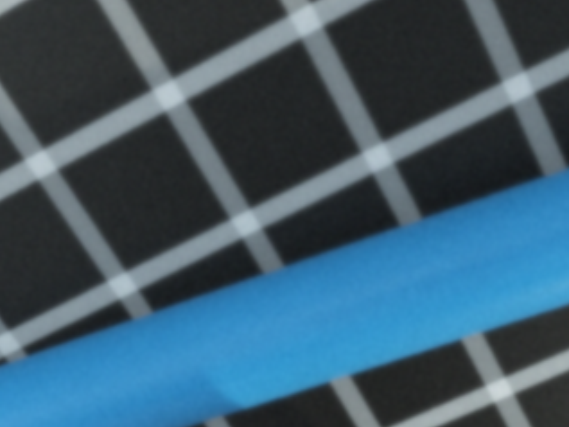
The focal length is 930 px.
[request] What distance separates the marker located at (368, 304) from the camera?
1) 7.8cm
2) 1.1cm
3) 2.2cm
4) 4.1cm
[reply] 1
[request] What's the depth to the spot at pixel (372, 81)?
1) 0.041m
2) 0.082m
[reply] 2
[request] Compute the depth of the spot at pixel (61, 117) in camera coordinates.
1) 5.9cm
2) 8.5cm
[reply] 2
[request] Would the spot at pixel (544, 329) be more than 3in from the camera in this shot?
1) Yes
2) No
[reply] 1
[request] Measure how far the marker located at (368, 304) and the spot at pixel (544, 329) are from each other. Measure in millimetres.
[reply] 22mm
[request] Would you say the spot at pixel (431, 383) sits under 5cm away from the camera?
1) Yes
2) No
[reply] 2
